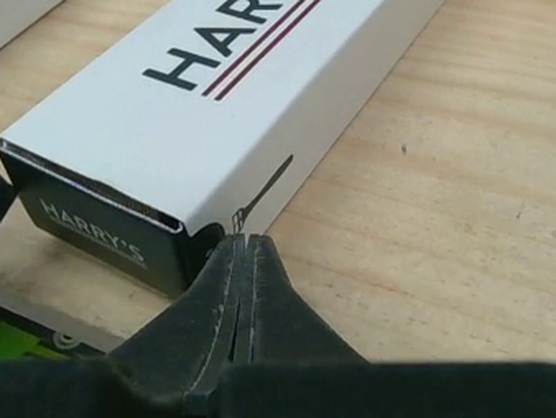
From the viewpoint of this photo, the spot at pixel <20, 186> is 15.7cm away.
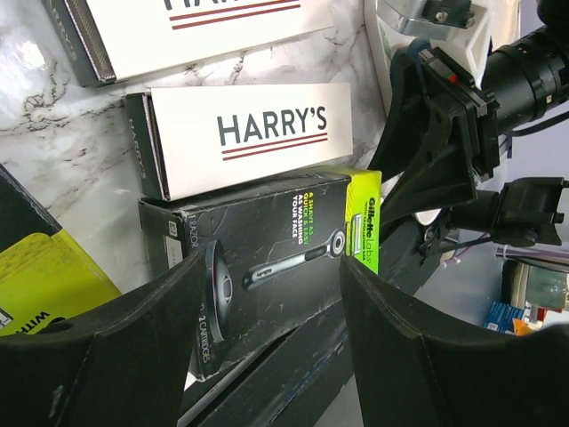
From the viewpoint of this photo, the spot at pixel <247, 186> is 21.7cm away.
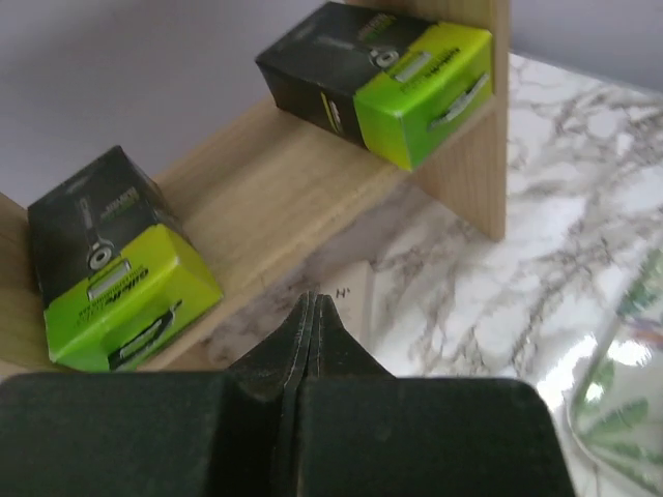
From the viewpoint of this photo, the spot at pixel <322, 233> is 30.7cm away.
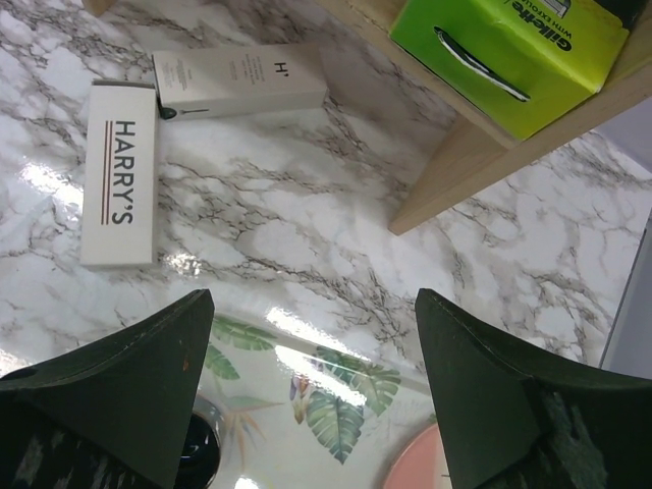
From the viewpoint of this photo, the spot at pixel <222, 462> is 34.9cm away.
